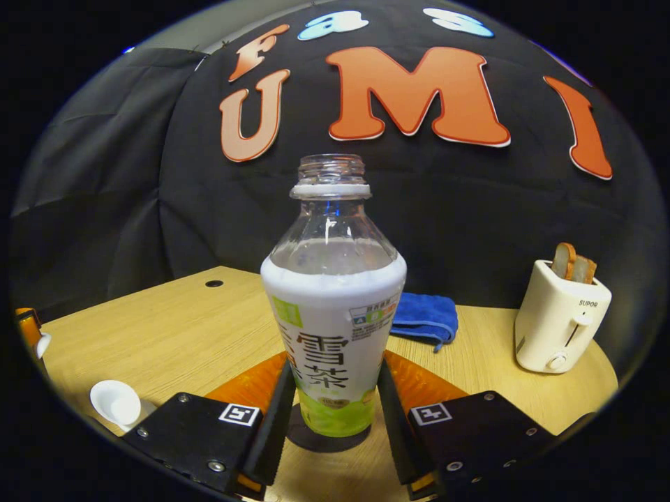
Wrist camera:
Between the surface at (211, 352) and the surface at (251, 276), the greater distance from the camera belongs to the surface at (251, 276).
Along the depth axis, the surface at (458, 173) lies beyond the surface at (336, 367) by two hundred sixty-six millimetres.
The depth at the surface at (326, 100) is four hundred five millimetres.
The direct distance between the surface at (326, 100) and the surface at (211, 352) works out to six hundred seventeen millimetres.
